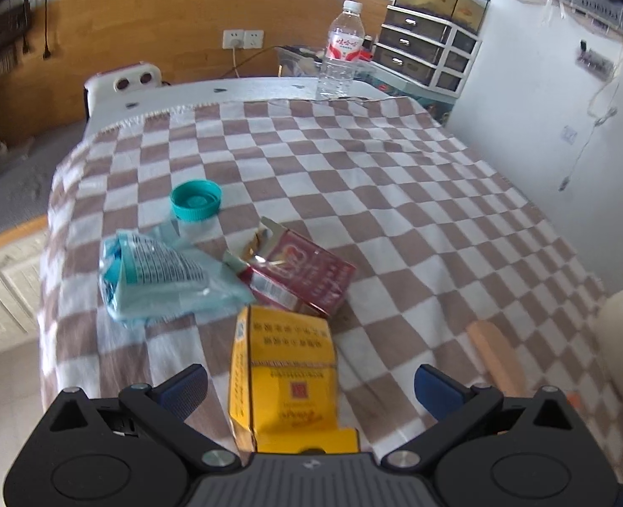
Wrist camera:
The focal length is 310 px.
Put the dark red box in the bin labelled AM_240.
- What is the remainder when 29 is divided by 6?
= The remainder is 5.
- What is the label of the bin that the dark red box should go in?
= AM_240
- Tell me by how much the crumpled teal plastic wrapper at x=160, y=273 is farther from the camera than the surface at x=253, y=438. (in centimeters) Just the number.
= 3.0
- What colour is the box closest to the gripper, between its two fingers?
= Yellow
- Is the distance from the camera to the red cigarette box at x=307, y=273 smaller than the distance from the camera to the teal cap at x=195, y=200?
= Yes
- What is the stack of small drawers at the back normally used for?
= Storing small items
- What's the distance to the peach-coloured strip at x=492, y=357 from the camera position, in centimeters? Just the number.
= 21.3
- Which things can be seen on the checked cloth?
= There is a round cap, a crumpled plastic packet, a dark red box, another small carton and a clear bottle towards the back.
